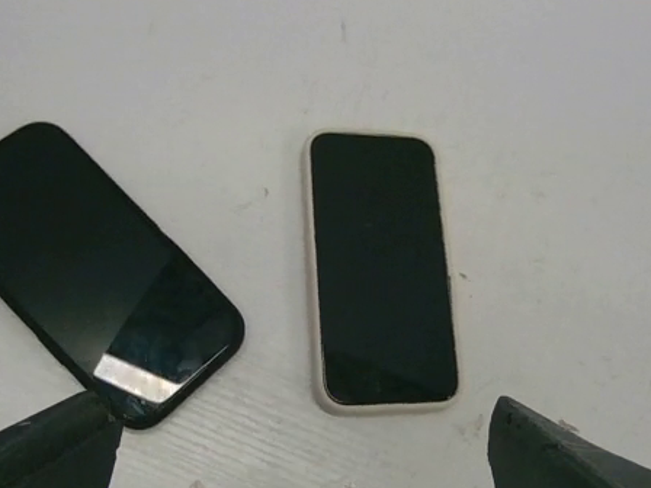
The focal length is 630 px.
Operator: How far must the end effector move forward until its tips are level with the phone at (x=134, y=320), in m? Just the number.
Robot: 0.109
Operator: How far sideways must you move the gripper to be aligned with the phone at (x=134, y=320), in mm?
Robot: 82 left
